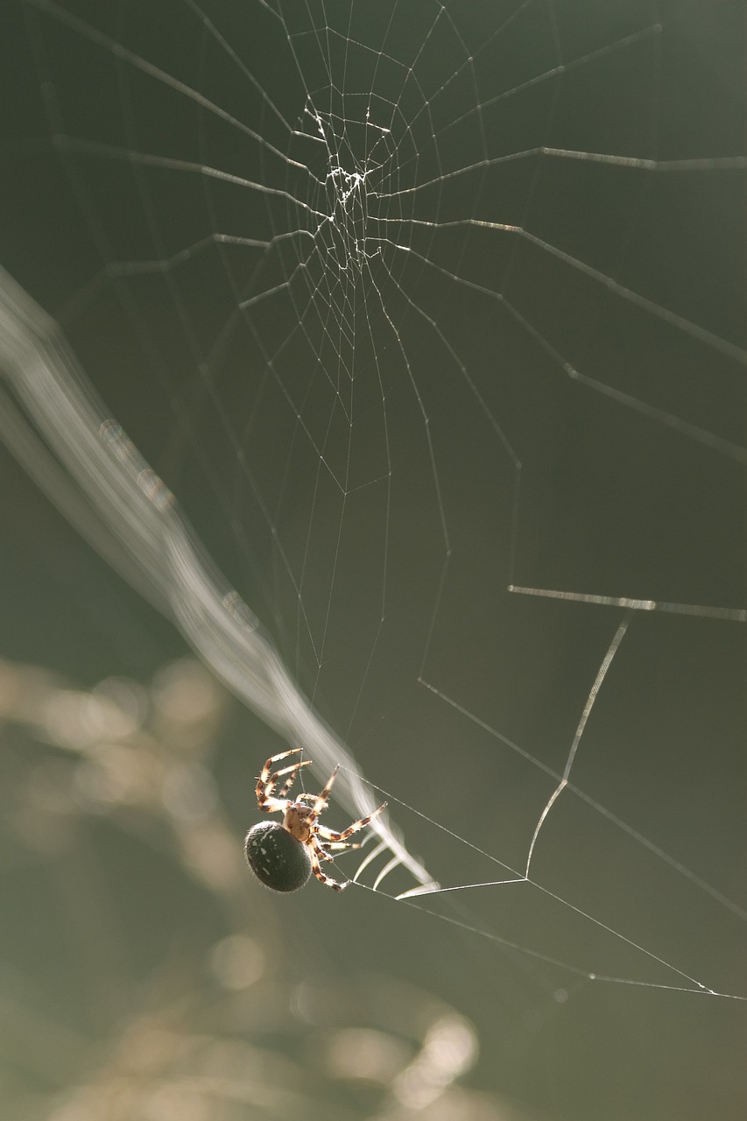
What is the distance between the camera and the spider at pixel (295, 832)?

~0.212 meters.

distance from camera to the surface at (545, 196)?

~0.318 meters.

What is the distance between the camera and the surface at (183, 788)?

~0.217 meters.

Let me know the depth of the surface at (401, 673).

~0.313 meters.

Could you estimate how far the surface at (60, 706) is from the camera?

~0.212 meters.

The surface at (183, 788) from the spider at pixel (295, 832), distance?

~0.019 meters.

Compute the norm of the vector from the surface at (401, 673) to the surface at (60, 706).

~0.114 meters.

